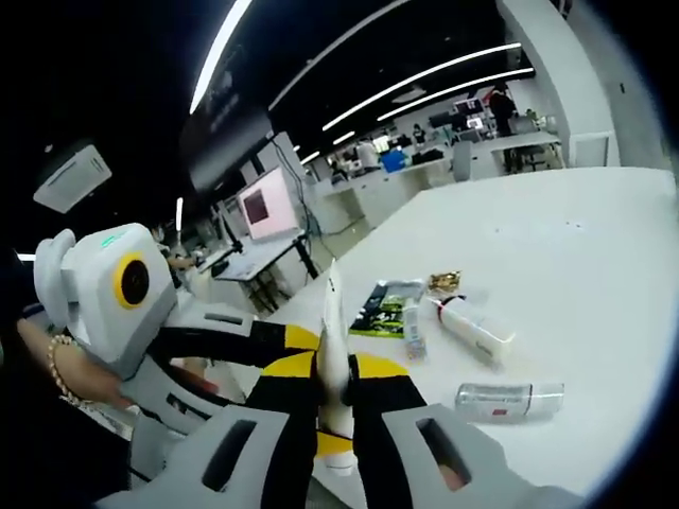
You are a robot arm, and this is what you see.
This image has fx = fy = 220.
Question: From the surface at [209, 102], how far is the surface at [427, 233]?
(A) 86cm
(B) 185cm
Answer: (A)

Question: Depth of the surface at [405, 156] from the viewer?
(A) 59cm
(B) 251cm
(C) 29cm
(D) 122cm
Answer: (B)

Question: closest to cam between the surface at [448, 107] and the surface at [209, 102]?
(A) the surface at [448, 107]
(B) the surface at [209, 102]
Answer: (B)

